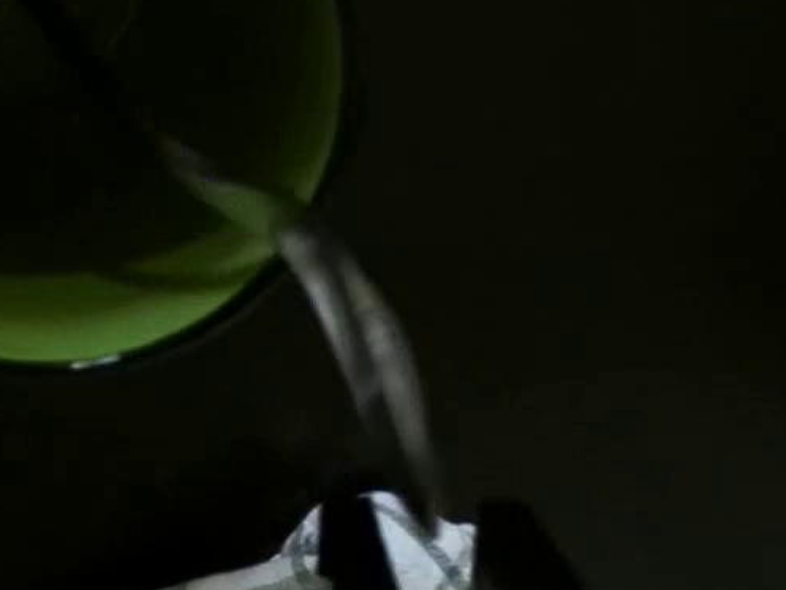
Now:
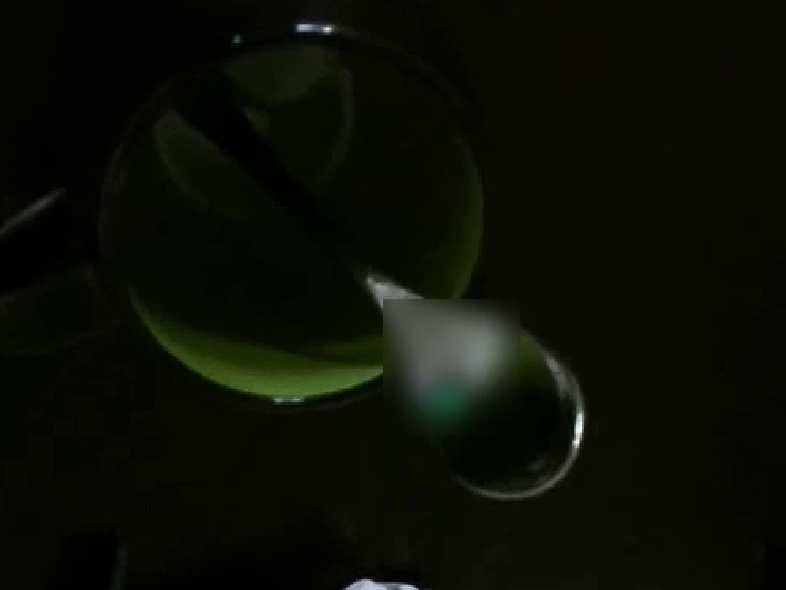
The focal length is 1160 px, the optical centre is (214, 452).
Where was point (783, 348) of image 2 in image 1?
[781, 81]
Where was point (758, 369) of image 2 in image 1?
[753, 116]
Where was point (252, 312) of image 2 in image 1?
[56, 230]
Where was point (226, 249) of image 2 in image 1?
[13, 143]
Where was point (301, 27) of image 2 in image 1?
out of view
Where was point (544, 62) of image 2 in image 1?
out of view
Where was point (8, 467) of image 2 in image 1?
out of view
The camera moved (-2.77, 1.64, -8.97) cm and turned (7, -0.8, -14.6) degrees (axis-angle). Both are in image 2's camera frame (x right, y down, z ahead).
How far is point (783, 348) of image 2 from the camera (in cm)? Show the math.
Match in image 1: (781, 81)
Lens distortion: small
Without the rotation = (781, 81) rotated by (-7, 0.8, 14.6) degrees = (844, 381)
Disparity in x = 844 - 783 = 61 px
Pixels from centre = 844 - 214 = 630 px
Depth = (focal length * move right - pixels from centre * move ahead) / disparity = (1160 * (-2.77) - 630 * (-8.97)) / 61 = (-3213.2 - (-5651.1)) / 61 = 2437.9 / 61 = 40.0 cm
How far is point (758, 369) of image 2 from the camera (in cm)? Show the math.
Match in image 1: (753, 116)
Lens distortion: small
Without the rotation = (753, 116) rotated by (-7, 0.8, 14.6) degrees = (810, 407)
Disparity in x = 810 - 758 = 52 px
Pixels from centre = 810 - 214 = 596 px
Depth = (focal length * move right - pixels from centre * move ahead) / disparity = (1160 * (-2.77) - 596 * (-8.97)) / 52 = (-3213.2 - (-5346.12)) / 52 = 2132.92 / 52 = 41.0 cm
